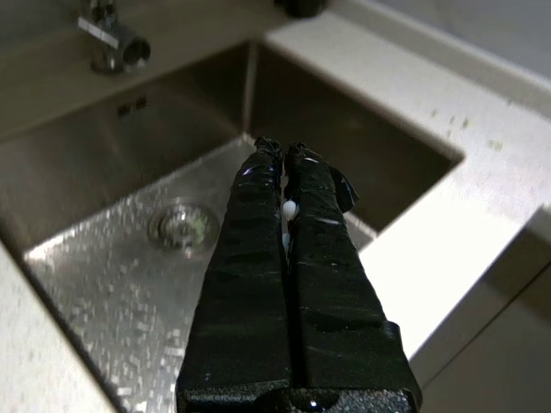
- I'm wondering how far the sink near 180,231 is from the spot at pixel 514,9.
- 58.2 cm
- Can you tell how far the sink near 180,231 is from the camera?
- 72.4 cm
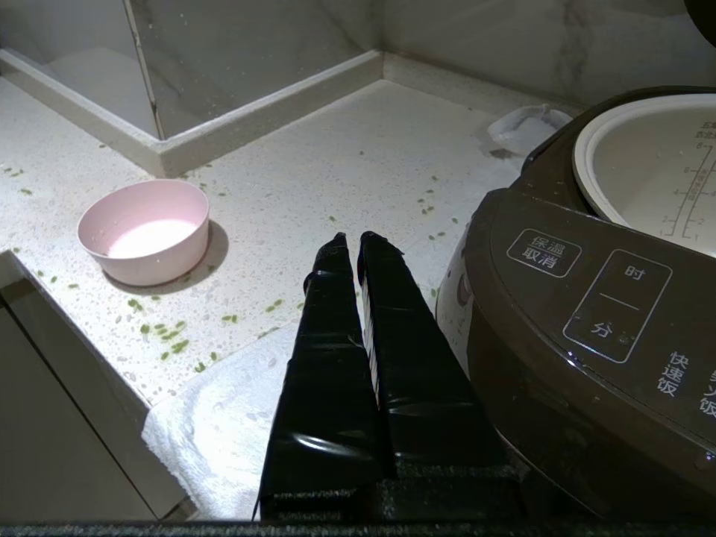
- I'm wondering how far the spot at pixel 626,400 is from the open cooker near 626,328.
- 2.5 cm
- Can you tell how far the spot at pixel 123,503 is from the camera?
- 83.9 cm
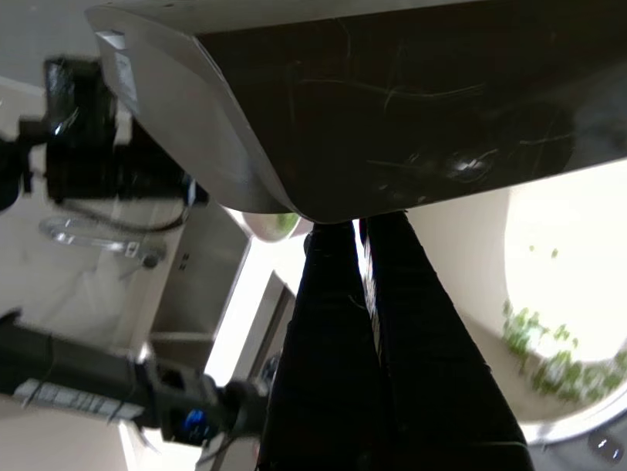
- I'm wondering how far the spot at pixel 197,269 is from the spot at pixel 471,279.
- 107.3 cm
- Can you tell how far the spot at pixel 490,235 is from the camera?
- 47.1 cm
